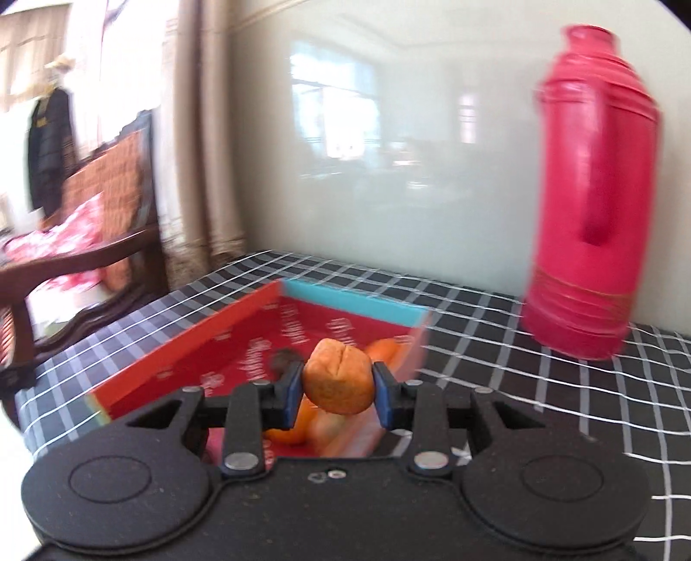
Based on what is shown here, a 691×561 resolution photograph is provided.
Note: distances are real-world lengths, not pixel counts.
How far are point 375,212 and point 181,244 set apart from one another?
1.283 feet

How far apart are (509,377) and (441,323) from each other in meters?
0.114

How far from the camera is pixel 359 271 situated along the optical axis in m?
0.509

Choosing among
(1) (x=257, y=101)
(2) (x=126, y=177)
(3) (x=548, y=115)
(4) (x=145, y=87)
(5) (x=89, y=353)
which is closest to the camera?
(3) (x=548, y=115)

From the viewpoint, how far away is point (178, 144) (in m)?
0.520

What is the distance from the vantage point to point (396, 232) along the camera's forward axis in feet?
1.659

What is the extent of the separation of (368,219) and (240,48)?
19.47 inches

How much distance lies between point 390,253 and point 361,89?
0.281m

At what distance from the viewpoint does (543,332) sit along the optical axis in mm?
297

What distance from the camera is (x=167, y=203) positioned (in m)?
0.579

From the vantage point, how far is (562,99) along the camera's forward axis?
0.202 m

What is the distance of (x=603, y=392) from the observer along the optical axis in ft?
0.700

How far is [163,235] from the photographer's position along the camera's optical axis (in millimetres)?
624

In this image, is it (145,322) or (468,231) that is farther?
(468,231)

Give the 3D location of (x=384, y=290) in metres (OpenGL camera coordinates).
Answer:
(0.064, 0.004, -0.442)

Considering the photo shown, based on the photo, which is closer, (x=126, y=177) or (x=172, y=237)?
(x=172, y=237)

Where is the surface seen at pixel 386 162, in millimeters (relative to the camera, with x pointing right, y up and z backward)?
(76, 204, -472)

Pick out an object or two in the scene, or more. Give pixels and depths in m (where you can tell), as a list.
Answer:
- tan-orange fruit [338,376]
- tall pink thermos jug [592,207]: 0.202 m
- dark round fruit [283,358]
- red box [182,367]: 0.245 m
